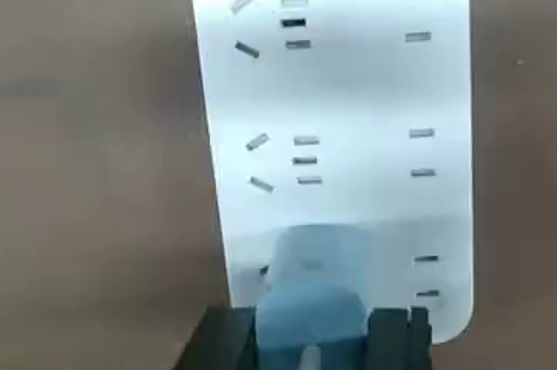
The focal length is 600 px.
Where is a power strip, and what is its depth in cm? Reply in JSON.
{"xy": [329, 51], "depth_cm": 17.7}
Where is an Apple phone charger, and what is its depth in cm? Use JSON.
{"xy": [310, 299], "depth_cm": 13.1}
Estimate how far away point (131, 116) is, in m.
0.203
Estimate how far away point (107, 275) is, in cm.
21.7
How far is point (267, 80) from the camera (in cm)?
17.9
